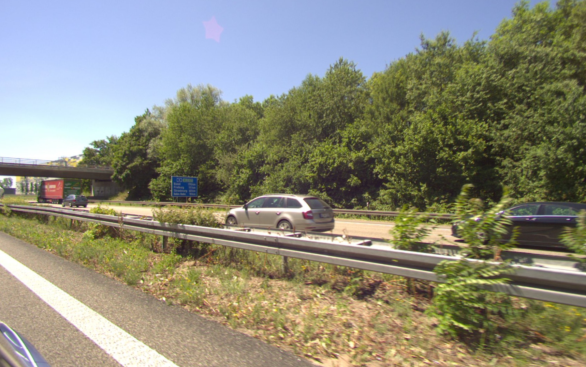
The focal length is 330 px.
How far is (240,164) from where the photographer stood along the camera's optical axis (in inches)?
1563

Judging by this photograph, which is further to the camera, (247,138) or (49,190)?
(49,190)

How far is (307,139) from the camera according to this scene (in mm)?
37167

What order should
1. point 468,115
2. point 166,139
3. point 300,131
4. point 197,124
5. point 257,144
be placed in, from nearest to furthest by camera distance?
1. point 468,115
2. point 300,131
3. point 257,144
4. point 197,124
5. point 166,139

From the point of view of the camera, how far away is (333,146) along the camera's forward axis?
3334 centimetres

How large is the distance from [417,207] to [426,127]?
25878mm

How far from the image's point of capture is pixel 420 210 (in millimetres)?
4196

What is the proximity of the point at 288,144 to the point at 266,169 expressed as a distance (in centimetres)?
430

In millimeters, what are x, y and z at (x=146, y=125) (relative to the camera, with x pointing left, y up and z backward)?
(28266, 10877, -62095)

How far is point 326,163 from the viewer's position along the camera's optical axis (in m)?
30.0

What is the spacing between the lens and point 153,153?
6044 centimetres

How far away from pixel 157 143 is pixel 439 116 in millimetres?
51373

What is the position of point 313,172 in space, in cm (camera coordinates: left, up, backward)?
(-206, 104, -3276)

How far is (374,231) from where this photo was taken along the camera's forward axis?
8548 millimetres

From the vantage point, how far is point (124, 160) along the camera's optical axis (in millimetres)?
61776

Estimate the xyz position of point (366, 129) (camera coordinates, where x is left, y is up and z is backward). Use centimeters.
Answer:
(-678, 489, -3052)

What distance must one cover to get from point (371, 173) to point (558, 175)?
42.5 feet

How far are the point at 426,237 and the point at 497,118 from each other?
26.1m

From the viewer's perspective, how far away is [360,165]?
97.1 feet

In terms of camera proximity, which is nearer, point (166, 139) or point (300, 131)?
point (300, 131)

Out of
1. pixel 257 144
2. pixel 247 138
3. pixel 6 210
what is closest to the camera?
pixel 6 210

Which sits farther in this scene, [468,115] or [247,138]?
[247,138]

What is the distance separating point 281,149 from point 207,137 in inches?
614
